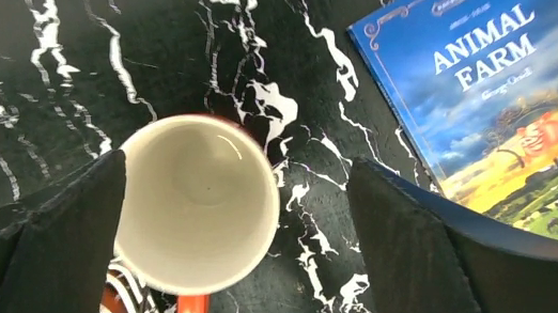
**Question:** How far are the gripper fingertips from the cup located at (199, 218)?
**Answer:** About 134 mm.

**Question:** How far is the blue book located at (470, 56) beyond where the jaws currently end, along the gripper axis?
**Answer:** About 124 mm.

**Question:** Is the blue book located at (470, 56) right of the gripper or left of it?
**Answer:** Right.

